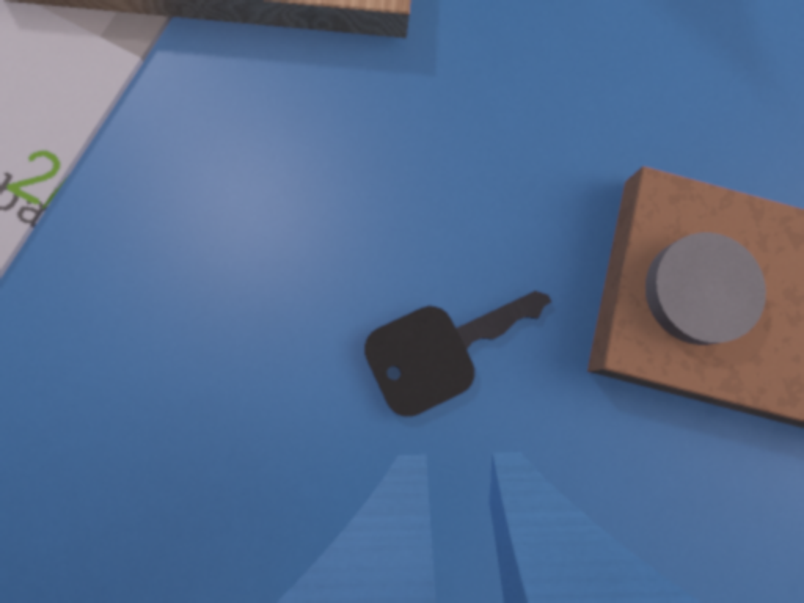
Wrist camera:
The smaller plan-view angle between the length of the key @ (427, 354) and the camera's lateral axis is 26 degrees.
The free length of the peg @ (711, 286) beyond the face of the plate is 7 millimetres.
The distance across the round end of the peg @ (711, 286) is 31 millimetres.
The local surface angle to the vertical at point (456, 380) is 90 degrees.
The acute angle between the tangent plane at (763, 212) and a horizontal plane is 0 degrees.
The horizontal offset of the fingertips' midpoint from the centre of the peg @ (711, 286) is 90 millimetres.
